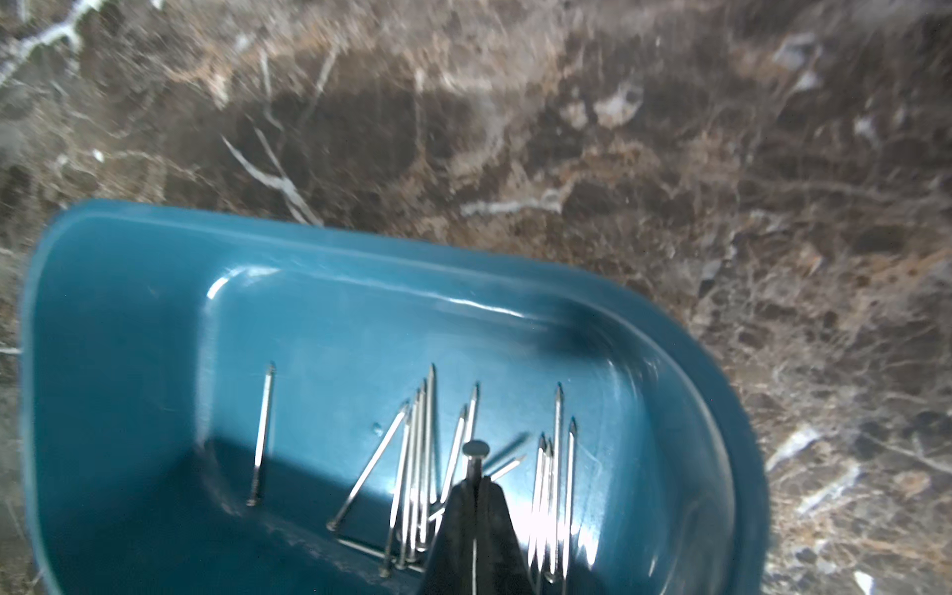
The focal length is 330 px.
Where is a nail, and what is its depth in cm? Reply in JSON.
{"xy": [269, 375], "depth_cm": 17.6}
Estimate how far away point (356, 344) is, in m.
0.161
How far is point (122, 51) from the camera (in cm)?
19.4
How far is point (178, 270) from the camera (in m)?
0.157
